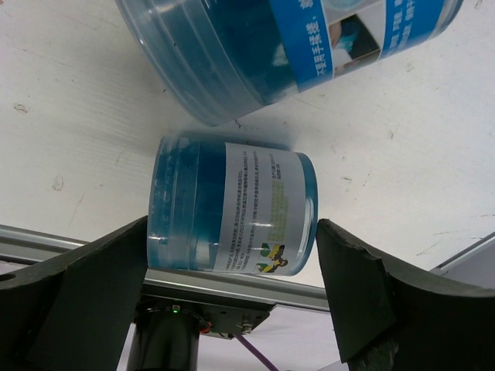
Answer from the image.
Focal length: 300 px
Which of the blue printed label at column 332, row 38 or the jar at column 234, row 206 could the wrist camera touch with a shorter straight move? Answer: the blue printed label
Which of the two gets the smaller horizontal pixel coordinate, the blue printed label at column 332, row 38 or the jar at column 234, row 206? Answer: the jar
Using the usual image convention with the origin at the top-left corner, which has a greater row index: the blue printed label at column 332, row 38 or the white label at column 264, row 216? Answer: the white label
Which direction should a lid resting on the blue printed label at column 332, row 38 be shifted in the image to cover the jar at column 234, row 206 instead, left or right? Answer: left
